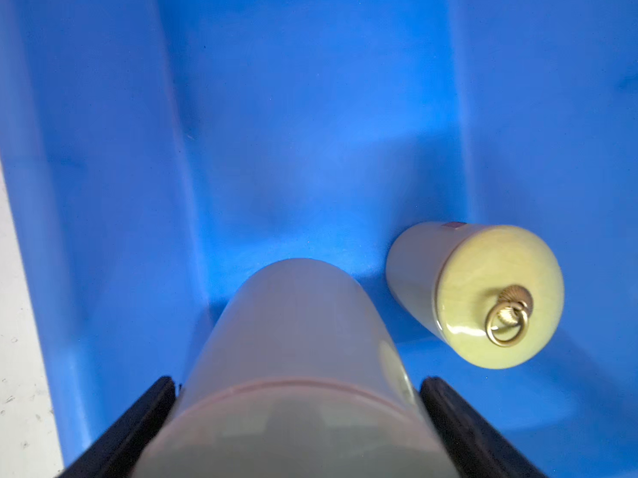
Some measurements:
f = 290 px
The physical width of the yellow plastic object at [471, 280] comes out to 8 centimetres.
